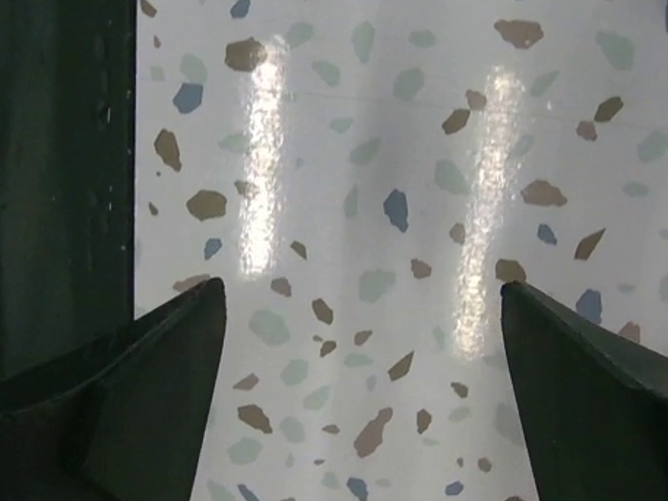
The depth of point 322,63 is 25.0cm.
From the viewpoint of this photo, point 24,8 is 25.2cm away.
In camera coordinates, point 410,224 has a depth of 26.5cm.
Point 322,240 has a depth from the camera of 27.1cm.
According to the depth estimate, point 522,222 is 25.9cm from the camera.
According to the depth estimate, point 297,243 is 27.2cm from the camera.
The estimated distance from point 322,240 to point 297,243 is 1.2cm.
